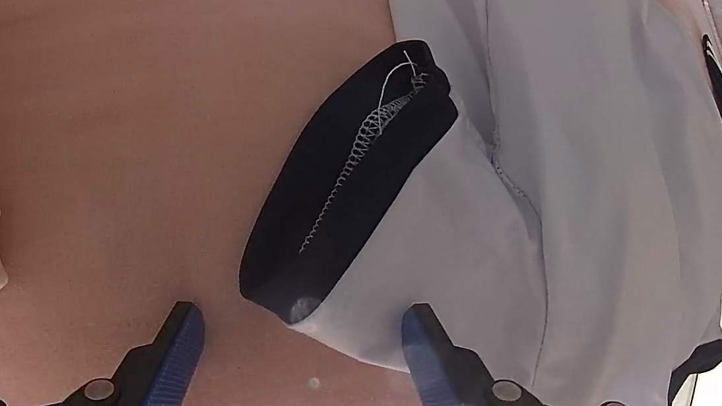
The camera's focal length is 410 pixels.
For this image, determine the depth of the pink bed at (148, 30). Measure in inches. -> roughly 4.8 in
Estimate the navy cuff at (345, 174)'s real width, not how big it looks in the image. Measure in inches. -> roughly 1.4 in
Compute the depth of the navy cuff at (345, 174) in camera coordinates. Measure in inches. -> roughly 4.9 in
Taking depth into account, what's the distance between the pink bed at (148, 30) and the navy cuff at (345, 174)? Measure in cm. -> roughly 8.2 cm
